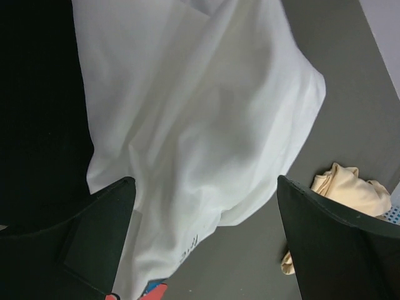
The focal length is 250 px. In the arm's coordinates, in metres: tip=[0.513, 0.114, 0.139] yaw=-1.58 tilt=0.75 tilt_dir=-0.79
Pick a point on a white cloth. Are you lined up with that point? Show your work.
White cloth: at (200, 112)
Going straight down, the gripper lands at: (181, 164)
Gap right in the image ≈ 0.022 m
Gap up in the image ≈ 0.032 m
Image right, in the arm's axes = (cos(yaw), sin(yaw)) = (cos(-1.58), sin(-1.58)) = (-0.009, -1.000)
Image up, in the arm's axes = (-sin(yaw), cos(yaw)) = (1.000, -0.009)
Move = gap right × image right + gap up × image up = 0.022 × (-0.009, -1.000) + 0.032 × (1.000, -0.009) = (0.032, -0.022) m
Target = tip + move = (0.513, 0.114) + (0.032, -0.022) = (0.545, 0.092) m
Length of the move = √(0.032² + (-0.022)²) = 0.039 m
Lined up (within 0.02 m)? 0.039 ≥ 0.02, so no
